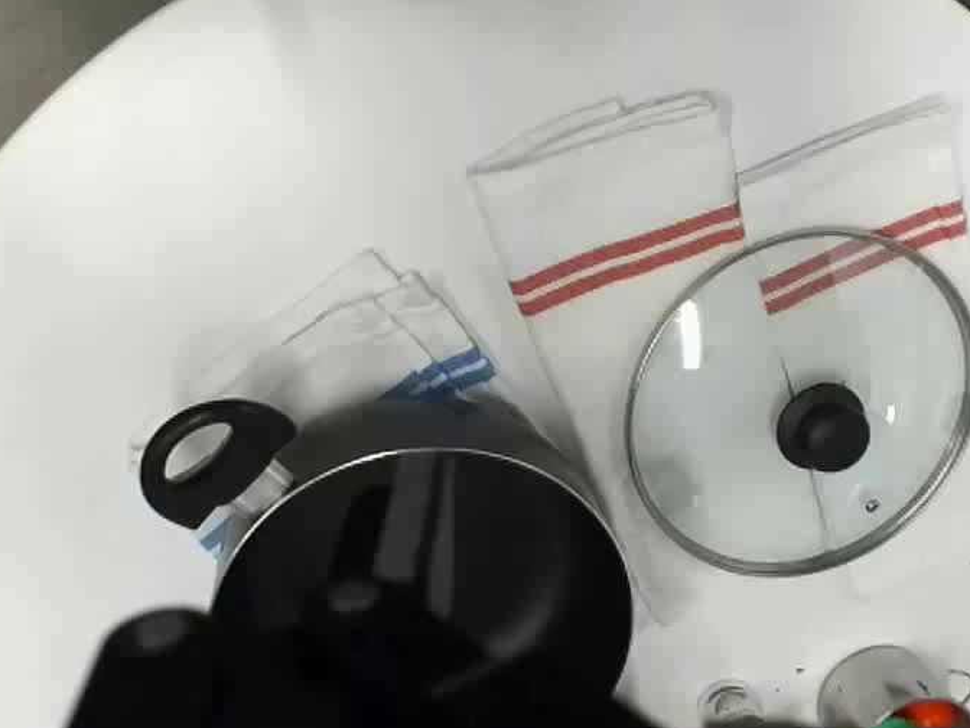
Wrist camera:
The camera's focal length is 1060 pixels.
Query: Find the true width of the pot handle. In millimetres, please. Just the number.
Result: 55
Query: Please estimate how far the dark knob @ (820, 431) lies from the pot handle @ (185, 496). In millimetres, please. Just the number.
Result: 385
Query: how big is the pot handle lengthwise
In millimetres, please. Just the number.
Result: 77
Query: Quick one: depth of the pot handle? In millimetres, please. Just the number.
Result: 549
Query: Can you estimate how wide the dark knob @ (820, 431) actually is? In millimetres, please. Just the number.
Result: 57
